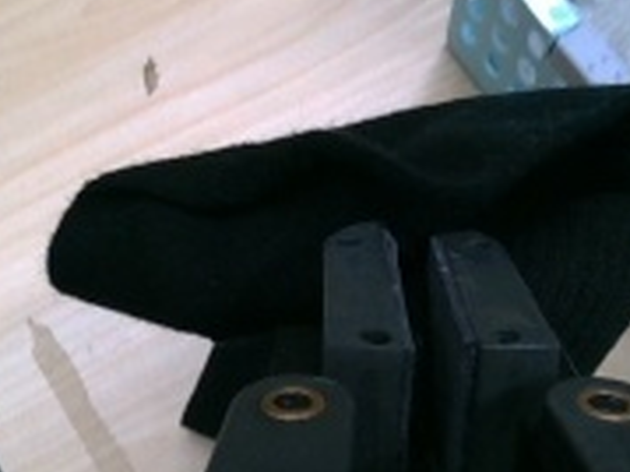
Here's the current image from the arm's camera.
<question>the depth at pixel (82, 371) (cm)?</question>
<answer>26.1 centimeters</answer>
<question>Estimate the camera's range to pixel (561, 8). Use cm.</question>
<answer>21.3 centimeters</answer>
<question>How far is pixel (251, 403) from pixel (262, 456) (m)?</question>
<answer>0.009 meters</answer>
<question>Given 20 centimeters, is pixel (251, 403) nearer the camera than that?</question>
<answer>yep</answer>
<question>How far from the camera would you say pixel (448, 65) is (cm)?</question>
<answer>30.5 centimeters</answer>
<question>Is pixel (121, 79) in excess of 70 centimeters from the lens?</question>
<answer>nope</answer>
